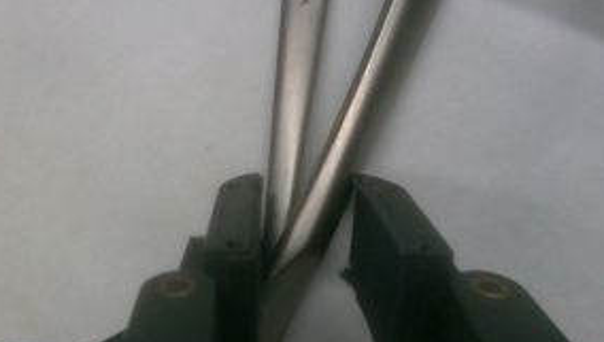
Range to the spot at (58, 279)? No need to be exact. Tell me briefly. 12 cm, roughly.
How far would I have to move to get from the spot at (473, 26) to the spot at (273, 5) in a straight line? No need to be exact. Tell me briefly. Somewhere around 5 cm.
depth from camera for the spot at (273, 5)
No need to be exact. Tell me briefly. That's 12 cm.
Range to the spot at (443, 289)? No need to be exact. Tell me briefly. 7 cm from the camera.
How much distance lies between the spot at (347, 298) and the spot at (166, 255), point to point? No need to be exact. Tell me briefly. Around 5 cm.
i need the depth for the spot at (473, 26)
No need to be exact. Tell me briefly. The spot at (473, 26) sits about 12 cm away.
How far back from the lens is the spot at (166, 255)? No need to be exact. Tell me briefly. Its depth is about 12 cm.
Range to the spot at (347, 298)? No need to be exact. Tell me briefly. Approximately 11 cm.
